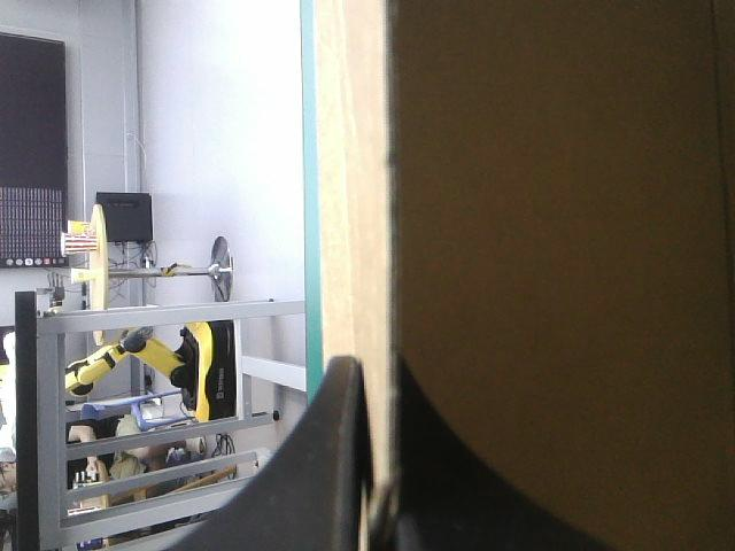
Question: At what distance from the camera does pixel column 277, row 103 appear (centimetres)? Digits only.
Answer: 253

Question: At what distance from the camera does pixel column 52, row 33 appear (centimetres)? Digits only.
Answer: 410

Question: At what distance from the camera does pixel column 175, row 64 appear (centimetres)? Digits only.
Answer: 370

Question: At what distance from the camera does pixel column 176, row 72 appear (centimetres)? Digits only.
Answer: 370

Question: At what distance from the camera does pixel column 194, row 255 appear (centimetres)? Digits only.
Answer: 341

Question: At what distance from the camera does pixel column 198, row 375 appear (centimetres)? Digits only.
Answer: 251

